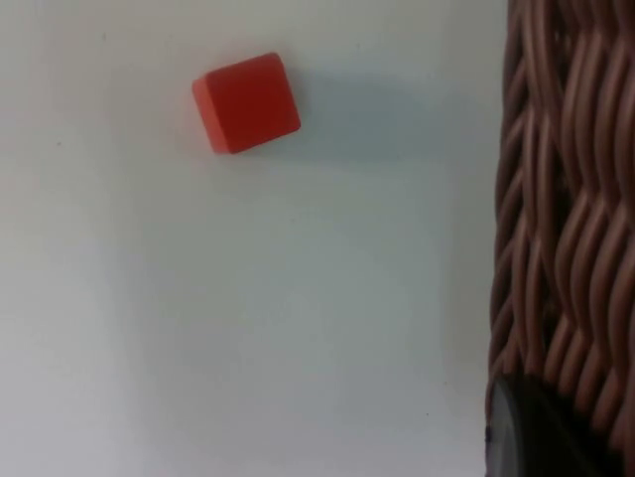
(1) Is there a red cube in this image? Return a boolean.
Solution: true
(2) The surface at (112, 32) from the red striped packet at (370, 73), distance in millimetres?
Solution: not in frame
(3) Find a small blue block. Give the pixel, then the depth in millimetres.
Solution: not in the image
